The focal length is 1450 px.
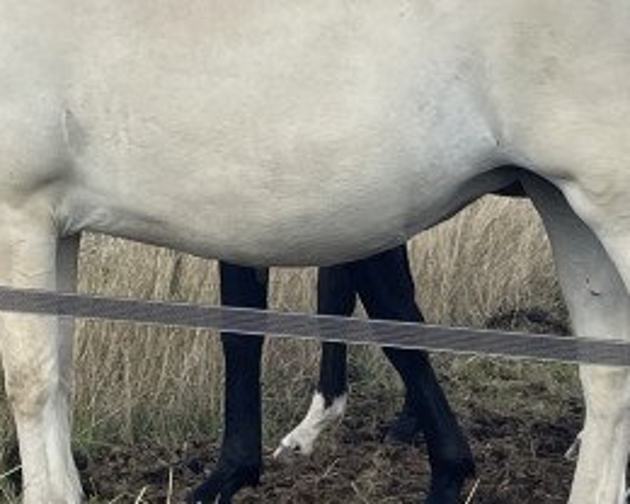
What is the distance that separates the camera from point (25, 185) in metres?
3.42

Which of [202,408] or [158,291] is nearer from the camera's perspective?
[202,408]

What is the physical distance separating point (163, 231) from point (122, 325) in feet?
6.32

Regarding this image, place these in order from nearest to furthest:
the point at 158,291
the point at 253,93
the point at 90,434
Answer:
the point at 253,93 → the point at 90,434 → the point at 158,291

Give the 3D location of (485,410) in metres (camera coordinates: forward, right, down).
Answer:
(5.63, 0.64, 0.59)

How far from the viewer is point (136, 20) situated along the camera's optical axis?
3.34 meters

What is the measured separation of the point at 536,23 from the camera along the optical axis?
3.28m

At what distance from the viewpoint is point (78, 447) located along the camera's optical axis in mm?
4733

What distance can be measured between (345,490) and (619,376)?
1101 mm

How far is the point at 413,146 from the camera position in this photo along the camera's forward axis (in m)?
3.27

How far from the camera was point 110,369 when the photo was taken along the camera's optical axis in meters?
5.16

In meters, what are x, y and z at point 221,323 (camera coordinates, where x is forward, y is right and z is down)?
(2.78, -0.18, 0.14)

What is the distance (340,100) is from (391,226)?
36 centimetres

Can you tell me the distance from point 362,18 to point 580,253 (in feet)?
3.38

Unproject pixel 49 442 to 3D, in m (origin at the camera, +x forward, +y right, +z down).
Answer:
(3.65, -0.67, 0.48)

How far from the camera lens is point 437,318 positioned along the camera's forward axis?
7.05 metres

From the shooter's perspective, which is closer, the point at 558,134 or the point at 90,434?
the point at 558,134

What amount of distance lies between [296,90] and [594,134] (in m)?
0.68

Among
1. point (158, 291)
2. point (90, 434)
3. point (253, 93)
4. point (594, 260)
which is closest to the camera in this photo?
point (253, 93)

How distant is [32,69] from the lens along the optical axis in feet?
11.0

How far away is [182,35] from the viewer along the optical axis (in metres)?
3.32

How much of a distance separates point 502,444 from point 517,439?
0.12 m

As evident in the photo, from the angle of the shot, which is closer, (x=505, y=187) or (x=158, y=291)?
(x=505, y=187)
